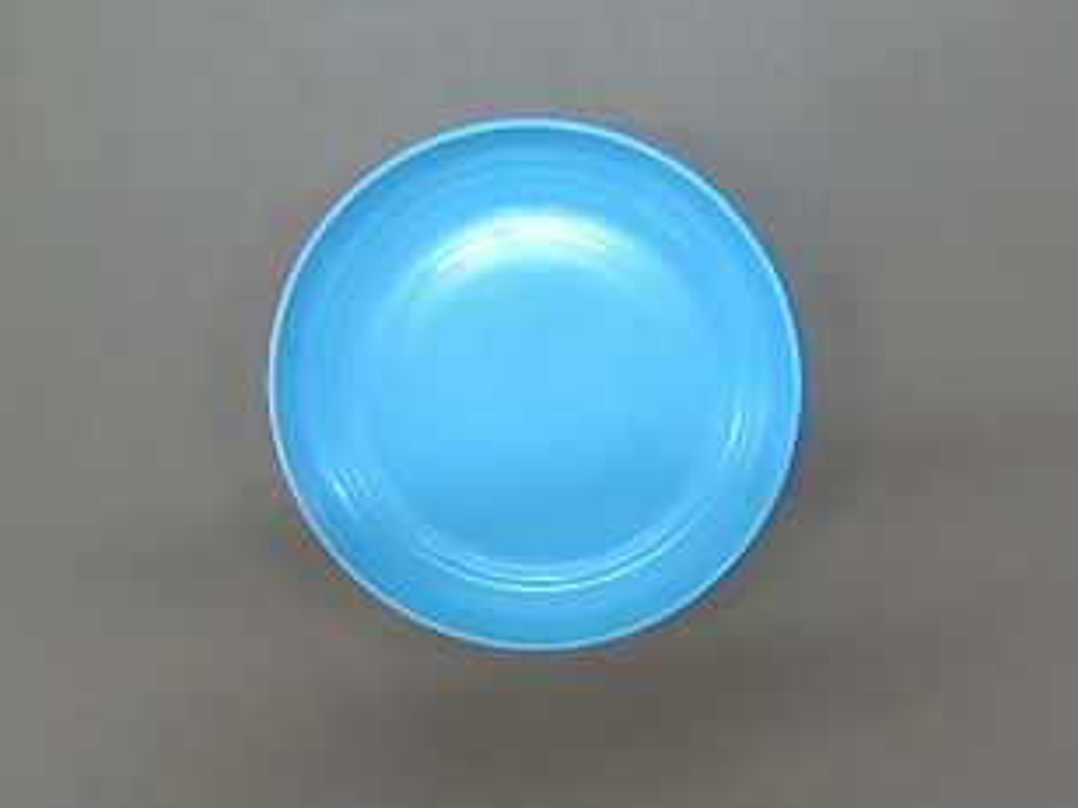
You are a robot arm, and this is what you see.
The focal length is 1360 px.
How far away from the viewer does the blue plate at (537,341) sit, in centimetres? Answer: 51 centimetres.
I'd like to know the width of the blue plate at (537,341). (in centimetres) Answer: 20 centimetres or so.
